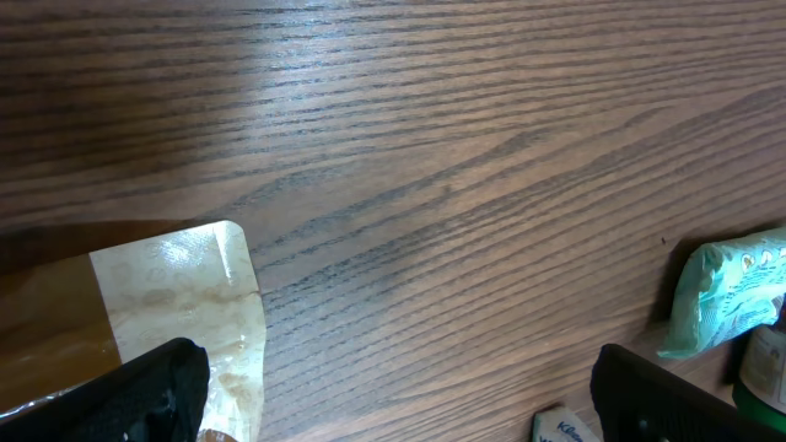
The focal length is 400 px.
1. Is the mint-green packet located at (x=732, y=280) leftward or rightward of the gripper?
right
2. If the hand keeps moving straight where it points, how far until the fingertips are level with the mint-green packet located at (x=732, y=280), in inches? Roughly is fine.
5 in
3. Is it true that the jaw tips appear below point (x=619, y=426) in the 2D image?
no
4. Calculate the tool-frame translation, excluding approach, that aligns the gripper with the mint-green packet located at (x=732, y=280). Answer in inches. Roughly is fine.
right by 8 in, down by 2 in
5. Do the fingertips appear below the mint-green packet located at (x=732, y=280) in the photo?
yes
